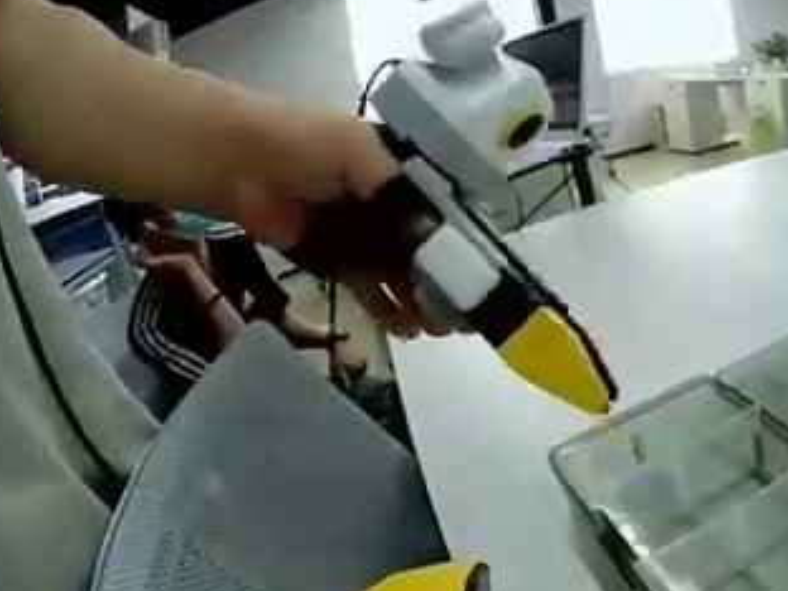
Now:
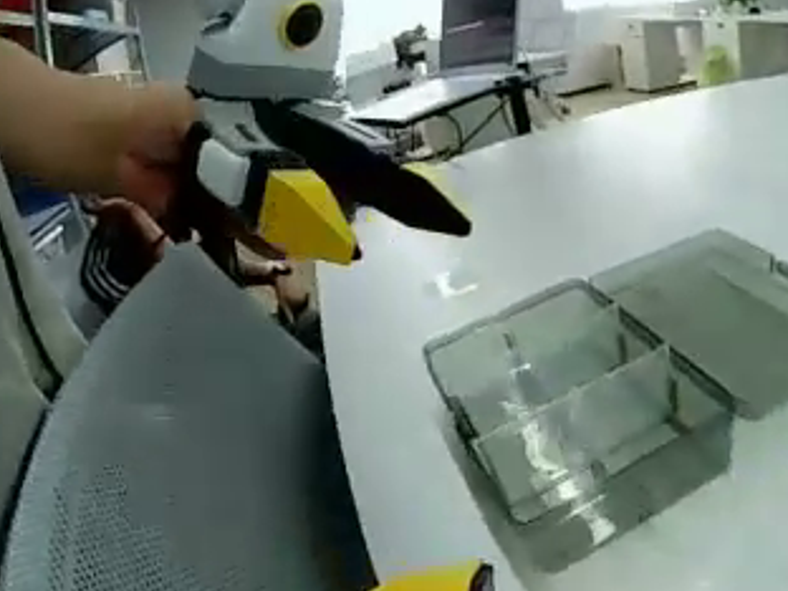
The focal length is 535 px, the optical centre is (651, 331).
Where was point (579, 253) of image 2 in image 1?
[683, 339]
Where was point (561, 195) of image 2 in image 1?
[649, 273]
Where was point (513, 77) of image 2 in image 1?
[580, 144]
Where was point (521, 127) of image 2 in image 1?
[585, 198]
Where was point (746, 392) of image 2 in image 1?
out of view
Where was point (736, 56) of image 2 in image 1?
[779, 115]
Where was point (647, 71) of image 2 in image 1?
[691, 132]
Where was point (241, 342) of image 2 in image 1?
[327, 433]
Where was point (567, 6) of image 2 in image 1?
[607, 67]
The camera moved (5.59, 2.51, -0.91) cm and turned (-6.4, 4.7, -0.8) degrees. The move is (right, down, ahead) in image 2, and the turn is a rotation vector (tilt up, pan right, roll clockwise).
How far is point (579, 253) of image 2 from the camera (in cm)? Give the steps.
Same point in image 1: (683, 339)
Lens distortion: small
Corrected for the turn = (683, 339) rotated by (6.4, -4.7, 0.8) degrees = (639, 279)
Parallax in x = 639 − 579 = 60 px
Pixels from centre = 639 − 651 = -12 px
Depth = (focal length × move right − pixels from centre × move ahead) / parallax = (535 × 5.59 − (-12) × (-0.91)) / 60 = (2990.65 − 10.92) / 60 = 2979.73 / 60 = 49.7 cm
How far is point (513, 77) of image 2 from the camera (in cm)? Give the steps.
Same point in image 1: (580, 144)
Lens distortion: too large to triangulate
Estimated depth ≈ 88.7 cm
